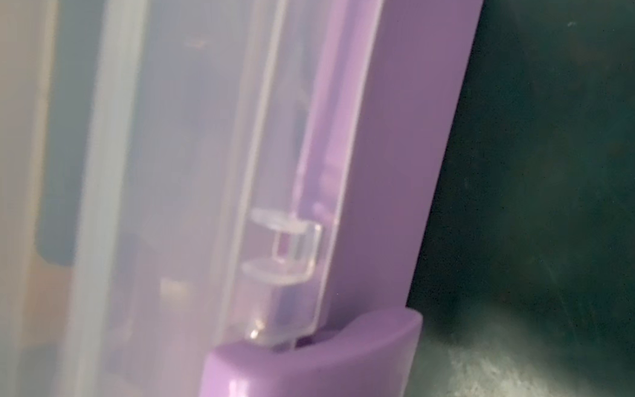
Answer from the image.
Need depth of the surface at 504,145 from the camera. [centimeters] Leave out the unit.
12.3
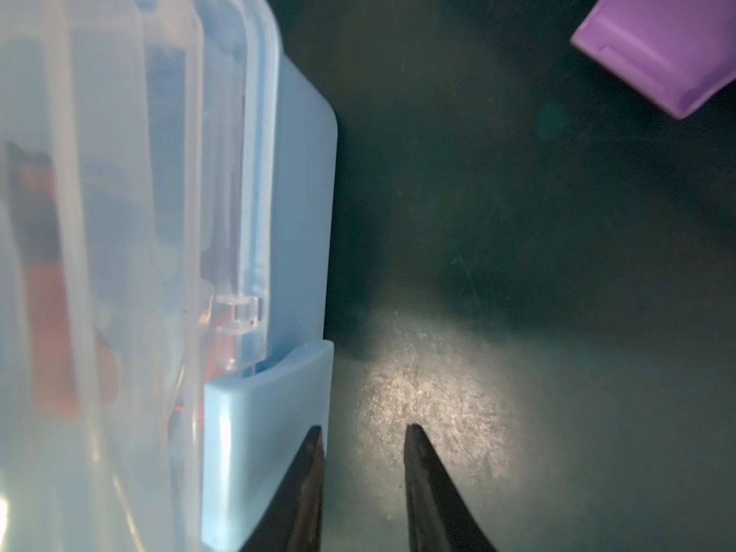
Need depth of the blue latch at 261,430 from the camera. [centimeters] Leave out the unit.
8.6
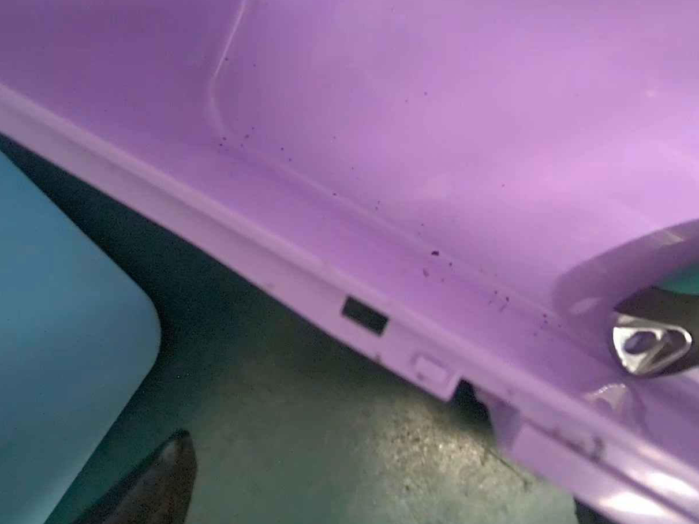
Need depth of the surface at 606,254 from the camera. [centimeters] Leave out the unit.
10.6
